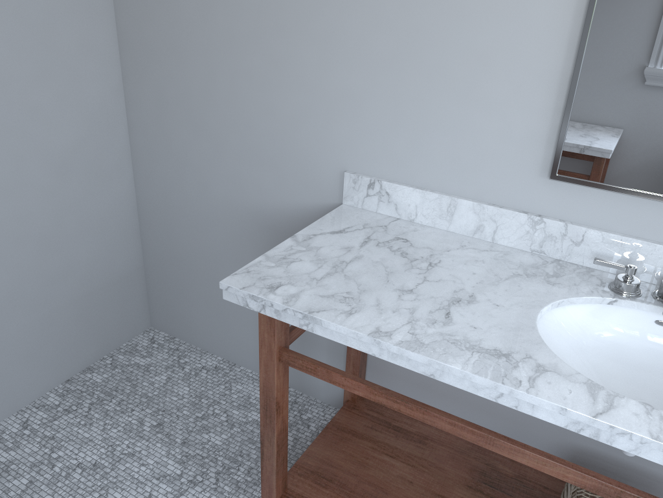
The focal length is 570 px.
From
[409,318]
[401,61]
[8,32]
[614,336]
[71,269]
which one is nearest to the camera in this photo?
[409,318]

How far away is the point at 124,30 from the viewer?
211 cm

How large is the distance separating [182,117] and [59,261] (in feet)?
2.37

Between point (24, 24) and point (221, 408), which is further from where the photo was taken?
point (221, 408)

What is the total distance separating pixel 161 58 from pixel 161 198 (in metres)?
0.56

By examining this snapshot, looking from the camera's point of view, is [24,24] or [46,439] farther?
[46,439]

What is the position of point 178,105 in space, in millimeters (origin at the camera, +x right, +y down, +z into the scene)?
(-564, -528, 2113)

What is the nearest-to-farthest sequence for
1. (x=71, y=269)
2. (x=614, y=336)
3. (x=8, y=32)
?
(x=614, y=336), (x=8, y=32), (x=71, y=269)

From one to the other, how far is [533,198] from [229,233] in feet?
3.77

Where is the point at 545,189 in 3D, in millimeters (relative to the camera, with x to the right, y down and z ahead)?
(579, -160, 1555)

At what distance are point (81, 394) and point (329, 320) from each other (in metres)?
1.48

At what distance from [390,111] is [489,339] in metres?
0.78

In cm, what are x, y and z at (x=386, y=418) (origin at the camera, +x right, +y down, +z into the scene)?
(19, 59, 201)

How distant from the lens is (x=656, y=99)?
1.33 metres

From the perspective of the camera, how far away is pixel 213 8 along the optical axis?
188 cm

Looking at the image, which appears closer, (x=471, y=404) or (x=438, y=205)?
(x=438, y=205)

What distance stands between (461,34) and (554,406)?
3.19ft

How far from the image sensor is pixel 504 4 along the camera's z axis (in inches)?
56.6

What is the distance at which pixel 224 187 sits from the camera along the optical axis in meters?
2.15

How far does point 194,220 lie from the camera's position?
2298 mm

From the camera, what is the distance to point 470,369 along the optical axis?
1.14m

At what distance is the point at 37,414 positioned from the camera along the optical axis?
2.18 metres

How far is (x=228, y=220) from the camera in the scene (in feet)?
7.22
